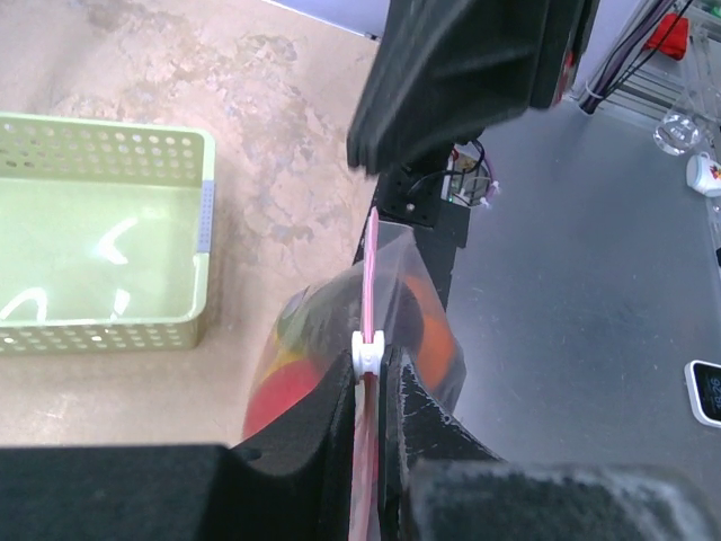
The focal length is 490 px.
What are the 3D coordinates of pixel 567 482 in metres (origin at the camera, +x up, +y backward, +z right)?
(-0.014, -0.030, 0.014)

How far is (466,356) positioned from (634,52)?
21.61 inches

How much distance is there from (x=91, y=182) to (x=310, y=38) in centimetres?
38.5

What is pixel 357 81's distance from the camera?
707 millimetres

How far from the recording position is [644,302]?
59.5 centimetres

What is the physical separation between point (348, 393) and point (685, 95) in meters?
1.028

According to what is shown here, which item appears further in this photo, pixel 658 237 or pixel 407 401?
pixel 658 237

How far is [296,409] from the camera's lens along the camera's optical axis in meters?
0.094

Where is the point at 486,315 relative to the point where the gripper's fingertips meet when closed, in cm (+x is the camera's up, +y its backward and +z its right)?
(-2.5, -39.1, 13.7)

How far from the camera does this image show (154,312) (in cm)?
47.7

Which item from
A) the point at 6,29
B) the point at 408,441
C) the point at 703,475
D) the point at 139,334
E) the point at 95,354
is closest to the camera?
the point at 408,441

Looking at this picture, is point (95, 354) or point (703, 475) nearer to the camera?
point (95, 354)

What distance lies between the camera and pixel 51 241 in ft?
1.620

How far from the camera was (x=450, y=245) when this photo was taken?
578mm

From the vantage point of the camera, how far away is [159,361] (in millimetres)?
456

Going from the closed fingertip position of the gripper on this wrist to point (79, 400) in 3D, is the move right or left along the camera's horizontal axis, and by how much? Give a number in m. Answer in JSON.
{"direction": "left", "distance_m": 0.242}

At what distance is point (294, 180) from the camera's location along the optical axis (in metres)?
0.591

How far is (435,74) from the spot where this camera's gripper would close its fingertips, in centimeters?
8.8

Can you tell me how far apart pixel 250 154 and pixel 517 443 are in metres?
0.445

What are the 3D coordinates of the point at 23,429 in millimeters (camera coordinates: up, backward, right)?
(-128, -409, -269)

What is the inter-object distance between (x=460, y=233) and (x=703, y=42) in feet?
2.855

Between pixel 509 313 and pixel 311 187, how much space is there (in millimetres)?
278

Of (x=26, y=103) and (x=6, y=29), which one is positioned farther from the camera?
(x=6, y=29)

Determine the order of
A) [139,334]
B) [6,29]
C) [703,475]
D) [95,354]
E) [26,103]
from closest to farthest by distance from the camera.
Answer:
[139,334] < [95,354] < [703,475] < [26,103] < [6,29]

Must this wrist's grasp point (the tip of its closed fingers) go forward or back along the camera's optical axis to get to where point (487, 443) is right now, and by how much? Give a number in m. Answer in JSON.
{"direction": "forward", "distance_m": 0.317}

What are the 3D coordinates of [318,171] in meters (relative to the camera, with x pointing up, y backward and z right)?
(0.121, -0.605, -0.051)

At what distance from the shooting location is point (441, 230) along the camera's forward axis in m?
0.588
